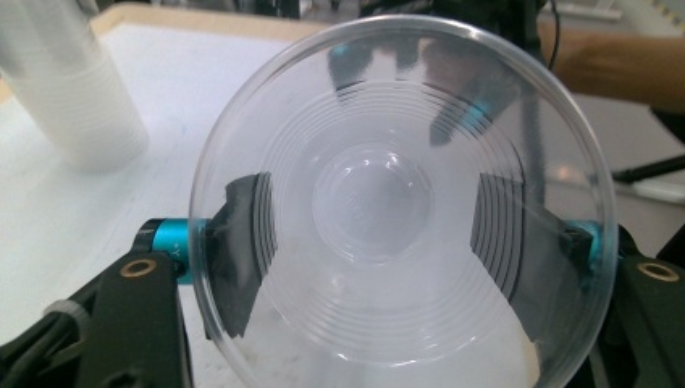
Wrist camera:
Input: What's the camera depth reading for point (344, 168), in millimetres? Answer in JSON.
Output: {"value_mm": 131}
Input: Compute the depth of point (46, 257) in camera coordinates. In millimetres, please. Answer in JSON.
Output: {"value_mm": 248}
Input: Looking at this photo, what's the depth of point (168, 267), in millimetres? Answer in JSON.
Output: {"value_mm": 73}
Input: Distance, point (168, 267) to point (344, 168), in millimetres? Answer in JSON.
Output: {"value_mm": 73}
